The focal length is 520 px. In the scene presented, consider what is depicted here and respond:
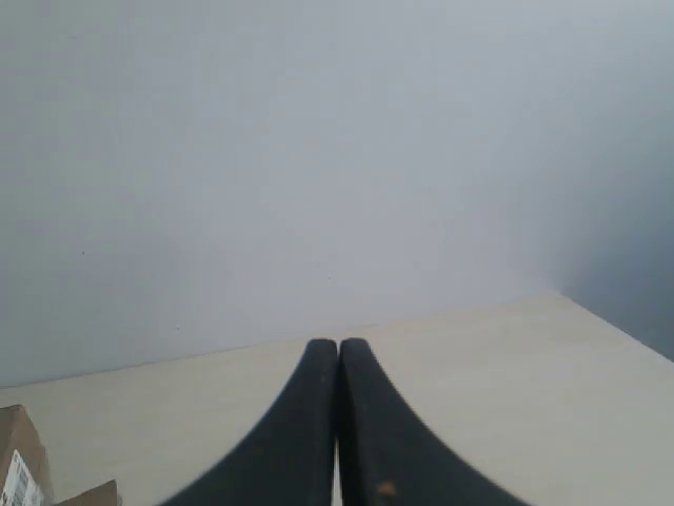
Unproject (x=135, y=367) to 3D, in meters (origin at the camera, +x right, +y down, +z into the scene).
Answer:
(-0.266, 0.180, 0.695)

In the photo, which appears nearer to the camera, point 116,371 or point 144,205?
point 144,205

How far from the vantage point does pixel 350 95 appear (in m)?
0.633

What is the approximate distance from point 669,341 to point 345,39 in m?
0.694

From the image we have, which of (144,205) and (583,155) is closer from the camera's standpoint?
(144,205)

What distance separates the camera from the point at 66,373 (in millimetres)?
686

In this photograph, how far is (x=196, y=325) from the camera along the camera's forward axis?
696 millimetres

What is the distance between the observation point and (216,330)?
702 millimetres

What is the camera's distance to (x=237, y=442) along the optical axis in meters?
0.516

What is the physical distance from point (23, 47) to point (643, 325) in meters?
0.921

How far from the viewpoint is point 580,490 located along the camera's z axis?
0.412 metres

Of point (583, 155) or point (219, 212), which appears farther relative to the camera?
point (583, 155)

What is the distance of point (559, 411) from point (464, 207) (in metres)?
0.290

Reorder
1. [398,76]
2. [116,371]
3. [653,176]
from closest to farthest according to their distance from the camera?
[398,76]
[116,371]
[653,176]

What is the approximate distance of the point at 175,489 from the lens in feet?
1.508

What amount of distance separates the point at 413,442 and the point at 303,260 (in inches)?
24.40

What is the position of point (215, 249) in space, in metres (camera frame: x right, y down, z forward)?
(-0.154, 0.022, 0.668)

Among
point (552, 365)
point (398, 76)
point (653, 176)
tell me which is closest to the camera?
point (552, 365)

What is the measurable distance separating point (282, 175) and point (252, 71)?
12.8 centimetres

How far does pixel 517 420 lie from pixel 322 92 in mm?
417

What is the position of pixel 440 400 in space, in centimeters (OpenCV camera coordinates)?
(11.1, 17.7, 55.0)

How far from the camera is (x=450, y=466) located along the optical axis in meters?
0.070

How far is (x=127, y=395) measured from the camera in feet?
2.058
